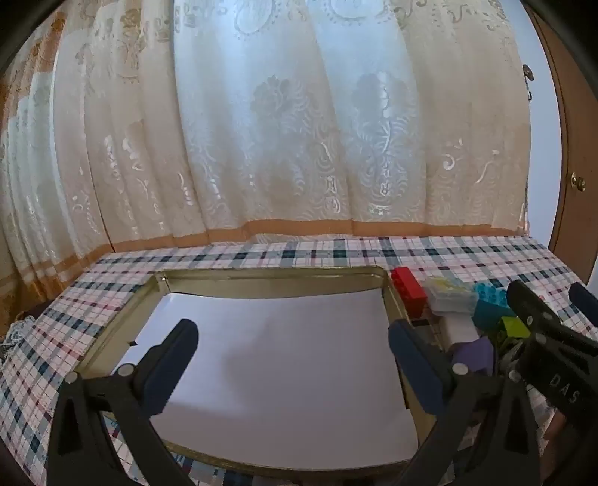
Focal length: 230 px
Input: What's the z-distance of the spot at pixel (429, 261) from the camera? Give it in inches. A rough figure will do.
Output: Maybe 13 in.
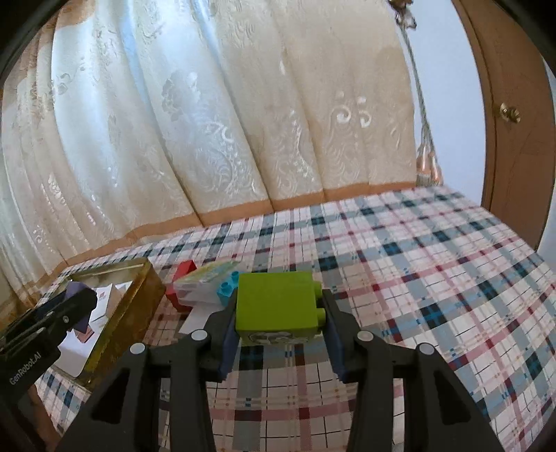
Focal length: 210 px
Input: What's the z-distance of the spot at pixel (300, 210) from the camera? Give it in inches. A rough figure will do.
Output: Maybe 15 in.
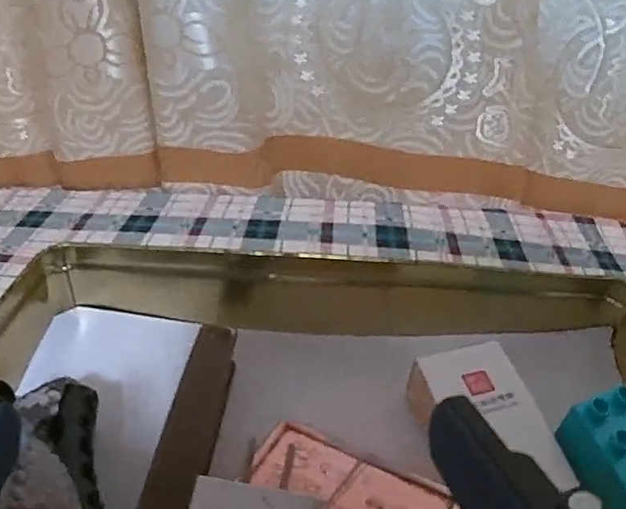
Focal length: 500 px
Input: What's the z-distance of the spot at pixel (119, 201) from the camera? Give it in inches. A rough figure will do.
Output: Maybe 14 in.
